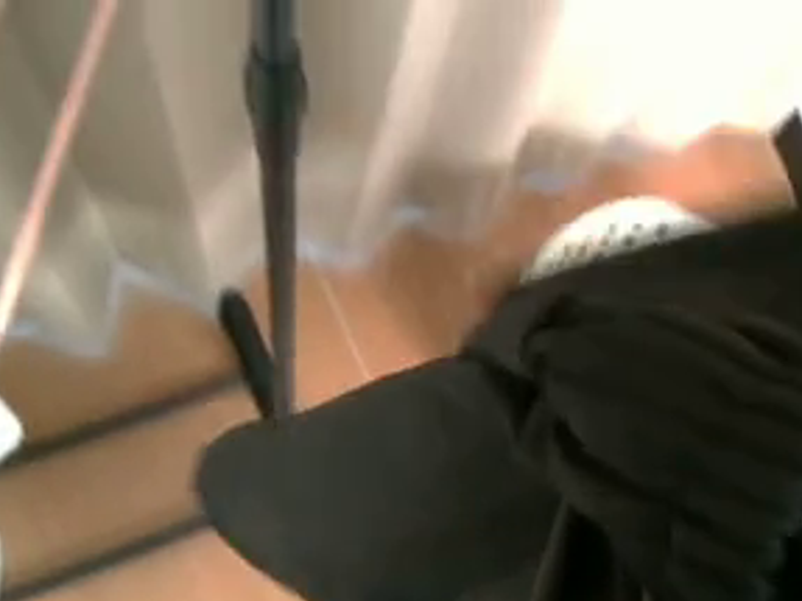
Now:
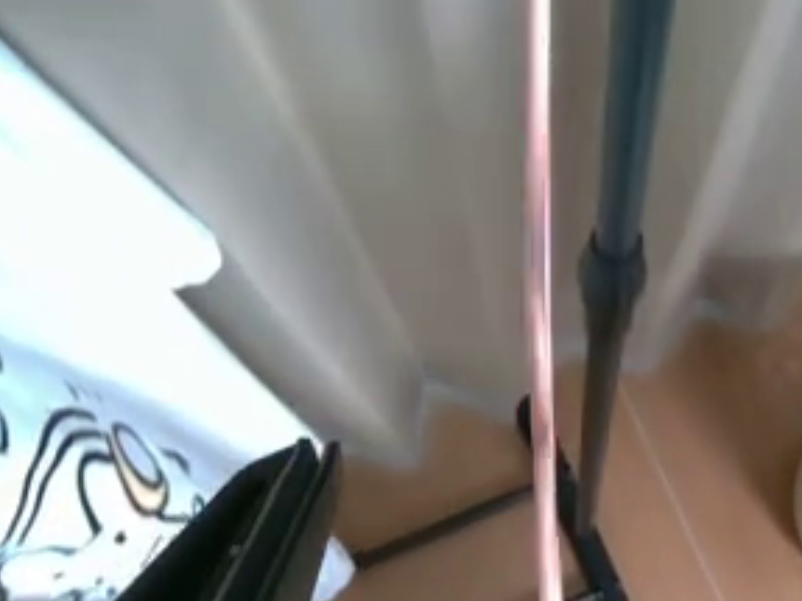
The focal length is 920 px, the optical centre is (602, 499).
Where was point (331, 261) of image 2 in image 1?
out of view
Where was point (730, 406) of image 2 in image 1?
[434, 313]
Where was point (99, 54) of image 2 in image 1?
out of view
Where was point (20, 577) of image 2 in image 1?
out of view
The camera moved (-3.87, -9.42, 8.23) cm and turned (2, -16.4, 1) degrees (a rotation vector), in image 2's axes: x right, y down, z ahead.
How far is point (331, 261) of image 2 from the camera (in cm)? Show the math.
In image 1: out of view, so can't triangulate
Depth ≈ 76.4 cm
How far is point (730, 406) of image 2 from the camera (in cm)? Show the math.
In image 1: (434, 313)
Lens distortion: small
With the camera's turn undone = (434, 313) rotated by (-2, 16.4, -1) degrees = (697, 349)
Disparity in y = 349 - 406 = -57 px
Pixels from centre = 349 - 499 = -150 px
Depth = (focal length · move down - pixels from centre · move ahead) / disparity = (920 · (-9.42) - (-150) · 8.23) / (-57) = (-8666.4 - (-1234.5)) / (-57) = -7431.9 / (-57) = 130.4 cm
